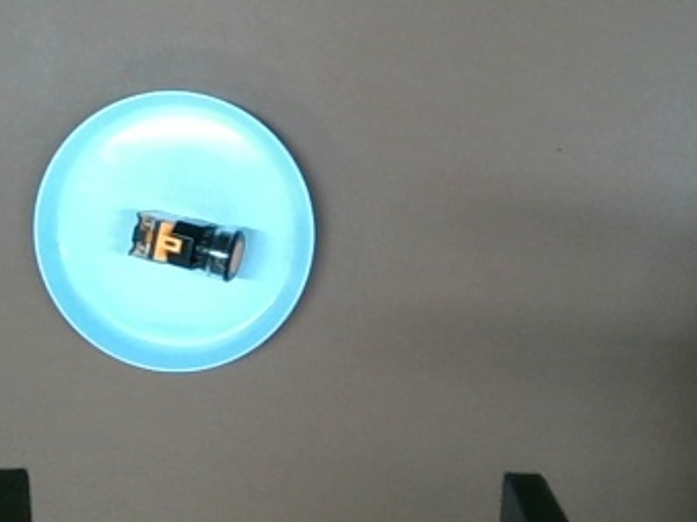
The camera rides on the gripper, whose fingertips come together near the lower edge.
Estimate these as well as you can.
For the light blue plate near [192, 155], what's the left/right correction for the gripper? Answer in cm. Use a full sentence.
The horizontal offset in the image from the tool tip to the light blue plate is 7.2 centimeters to the left.
